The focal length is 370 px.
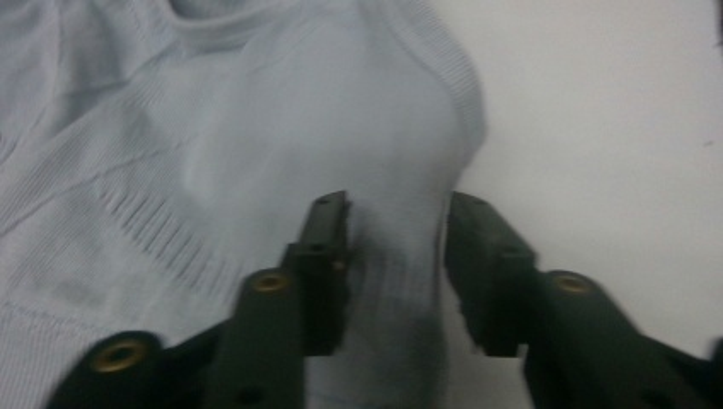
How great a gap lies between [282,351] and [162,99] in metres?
0.164

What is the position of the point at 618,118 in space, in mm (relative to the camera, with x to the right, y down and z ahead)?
(120, -40, 171)

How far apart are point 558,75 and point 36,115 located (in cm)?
25.0

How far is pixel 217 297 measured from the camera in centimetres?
11.4

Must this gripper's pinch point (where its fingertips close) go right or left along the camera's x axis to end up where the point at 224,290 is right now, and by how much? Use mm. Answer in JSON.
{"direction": "left", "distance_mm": 51}

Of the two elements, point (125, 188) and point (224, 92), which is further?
point (224, 92)

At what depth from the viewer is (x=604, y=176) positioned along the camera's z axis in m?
0.158

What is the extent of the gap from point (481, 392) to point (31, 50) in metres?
0.257

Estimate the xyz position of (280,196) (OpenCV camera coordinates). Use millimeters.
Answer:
(-29, -3, 135)

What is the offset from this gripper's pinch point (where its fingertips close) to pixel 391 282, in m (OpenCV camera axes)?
(0.000, 0.016, -0.007)

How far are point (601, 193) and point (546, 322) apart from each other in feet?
0.385

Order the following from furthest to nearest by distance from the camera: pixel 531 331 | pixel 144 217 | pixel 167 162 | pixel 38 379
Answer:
1. pixel 167 162
2. pixel 144 217
3. pixel 38 379
4. pixel 531 331

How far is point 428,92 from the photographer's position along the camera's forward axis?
0.146 metres

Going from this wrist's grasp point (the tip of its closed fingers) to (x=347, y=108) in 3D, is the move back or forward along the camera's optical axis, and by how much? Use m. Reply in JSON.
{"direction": "forward", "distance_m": 0.042}

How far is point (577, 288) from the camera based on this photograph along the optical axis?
6.9 cm

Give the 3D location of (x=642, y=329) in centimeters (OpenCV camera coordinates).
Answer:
(9.9, 4.4, 12.9)

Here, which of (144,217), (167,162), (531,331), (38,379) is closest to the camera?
(531,331)

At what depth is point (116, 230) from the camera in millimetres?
136

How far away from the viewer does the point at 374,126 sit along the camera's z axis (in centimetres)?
14.4

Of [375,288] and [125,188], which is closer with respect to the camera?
[375,288]

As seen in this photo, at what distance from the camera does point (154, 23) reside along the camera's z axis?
0.622 feet

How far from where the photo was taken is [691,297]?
0.439 ft

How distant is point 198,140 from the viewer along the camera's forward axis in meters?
0.164

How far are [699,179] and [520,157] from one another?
0.074 metres

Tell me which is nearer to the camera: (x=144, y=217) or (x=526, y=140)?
(x=144, y=217)

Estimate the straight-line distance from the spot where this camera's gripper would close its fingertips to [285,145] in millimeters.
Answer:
63
